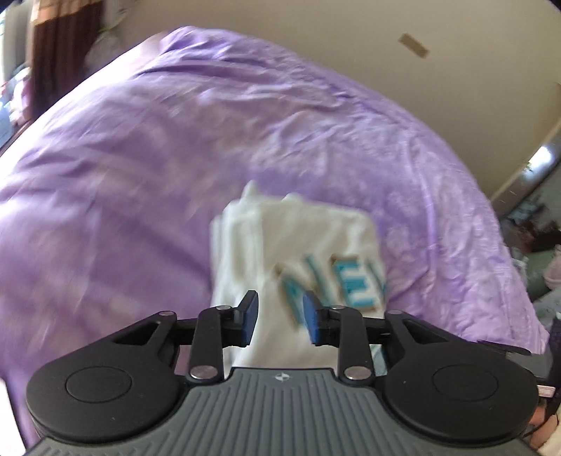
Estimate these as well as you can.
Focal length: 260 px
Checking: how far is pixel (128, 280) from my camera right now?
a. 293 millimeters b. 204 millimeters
b
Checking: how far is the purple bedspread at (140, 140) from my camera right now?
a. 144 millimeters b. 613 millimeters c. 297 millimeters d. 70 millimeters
c
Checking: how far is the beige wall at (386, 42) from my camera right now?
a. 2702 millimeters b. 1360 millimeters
b
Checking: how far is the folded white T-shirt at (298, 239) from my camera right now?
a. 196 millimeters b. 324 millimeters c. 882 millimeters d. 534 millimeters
b
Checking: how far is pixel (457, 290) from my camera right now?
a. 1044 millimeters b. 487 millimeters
b
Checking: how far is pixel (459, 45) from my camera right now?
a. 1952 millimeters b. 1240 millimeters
b
